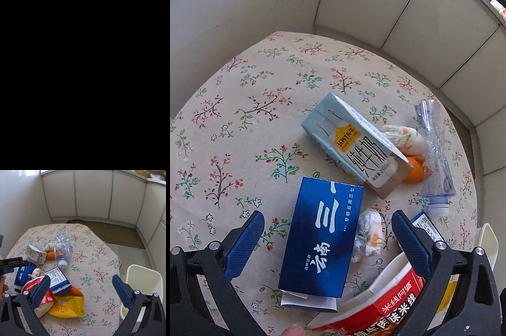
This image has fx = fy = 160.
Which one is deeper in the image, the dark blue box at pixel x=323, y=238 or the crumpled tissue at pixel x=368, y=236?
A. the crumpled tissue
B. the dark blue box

A.

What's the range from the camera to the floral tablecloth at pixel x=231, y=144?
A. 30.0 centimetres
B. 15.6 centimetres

B.

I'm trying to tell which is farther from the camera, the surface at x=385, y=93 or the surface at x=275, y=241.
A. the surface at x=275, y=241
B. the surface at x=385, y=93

B.

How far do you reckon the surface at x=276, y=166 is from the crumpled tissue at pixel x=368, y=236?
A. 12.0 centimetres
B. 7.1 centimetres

A.

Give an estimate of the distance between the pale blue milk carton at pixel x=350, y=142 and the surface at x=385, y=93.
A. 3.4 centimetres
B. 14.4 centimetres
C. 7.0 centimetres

B.

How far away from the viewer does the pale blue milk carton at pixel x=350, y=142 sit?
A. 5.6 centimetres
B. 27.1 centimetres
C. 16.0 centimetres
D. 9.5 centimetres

C.

